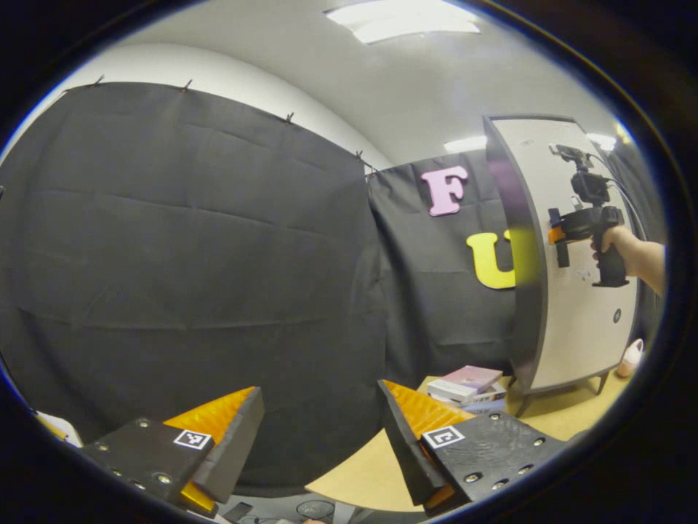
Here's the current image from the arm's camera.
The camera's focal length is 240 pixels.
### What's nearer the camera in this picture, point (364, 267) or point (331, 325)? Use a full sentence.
Between point (364, 267) and point (331, 325), the lens is nearest to point (331, 325).

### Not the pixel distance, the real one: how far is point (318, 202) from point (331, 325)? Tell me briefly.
Straight-line distance, point (318, 202) to point (331, 325): 644 mm.

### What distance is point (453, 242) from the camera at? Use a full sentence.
Point (453, 242) has a depth from the camera of 1191 mm.

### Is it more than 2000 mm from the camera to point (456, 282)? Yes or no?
no

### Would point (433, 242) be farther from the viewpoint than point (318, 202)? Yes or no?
yes

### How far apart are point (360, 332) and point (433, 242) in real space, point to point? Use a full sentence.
The estimated distance from point (433, 242) to point (360, 332) is 681 mm.

